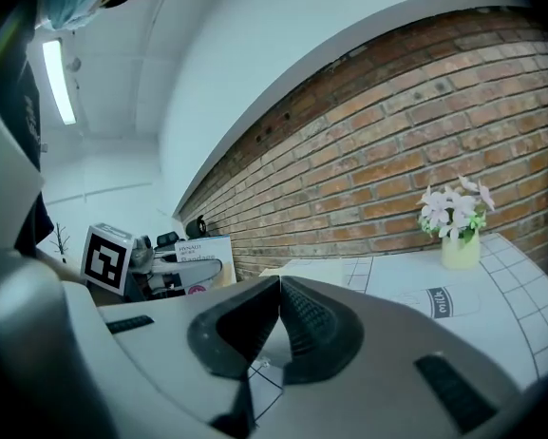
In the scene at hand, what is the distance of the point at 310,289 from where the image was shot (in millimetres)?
87

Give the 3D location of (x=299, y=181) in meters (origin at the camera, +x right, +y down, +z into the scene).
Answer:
(0.106, -0.155, 0.574)

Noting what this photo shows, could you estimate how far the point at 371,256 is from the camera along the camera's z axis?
44.9 cm

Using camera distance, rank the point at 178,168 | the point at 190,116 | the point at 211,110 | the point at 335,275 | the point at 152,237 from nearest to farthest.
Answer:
the point at 335,275
the point at 211,110
the point at 190,116
the point at 178,168
the point at 152,237

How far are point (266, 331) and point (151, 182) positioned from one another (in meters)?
3.111

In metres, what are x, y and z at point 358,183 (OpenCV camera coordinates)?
(0.280, -0.115, 0.423)

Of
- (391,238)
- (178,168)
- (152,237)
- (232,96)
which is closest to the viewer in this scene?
(391,238)

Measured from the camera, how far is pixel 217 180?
1054 millimetres

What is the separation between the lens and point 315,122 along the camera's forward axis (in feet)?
1.490

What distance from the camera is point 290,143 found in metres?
0.553

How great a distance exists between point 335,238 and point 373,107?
47.5 cm

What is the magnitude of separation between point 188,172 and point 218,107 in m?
0.677

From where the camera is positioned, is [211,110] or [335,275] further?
[211,110]

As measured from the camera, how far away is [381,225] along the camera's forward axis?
40.6cm

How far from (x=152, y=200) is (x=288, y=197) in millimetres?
2697

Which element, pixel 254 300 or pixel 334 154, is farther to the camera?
pixel 334 154

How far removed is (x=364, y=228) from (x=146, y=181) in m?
3.165

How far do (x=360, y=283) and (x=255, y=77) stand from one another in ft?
2.598

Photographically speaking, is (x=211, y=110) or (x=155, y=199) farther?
(x=155, y=199)

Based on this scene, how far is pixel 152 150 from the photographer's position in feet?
7.023

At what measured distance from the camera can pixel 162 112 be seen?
5.389 ft

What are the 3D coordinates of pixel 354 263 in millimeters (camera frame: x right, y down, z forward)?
(280, 159, 456)

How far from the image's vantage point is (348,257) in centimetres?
51.3
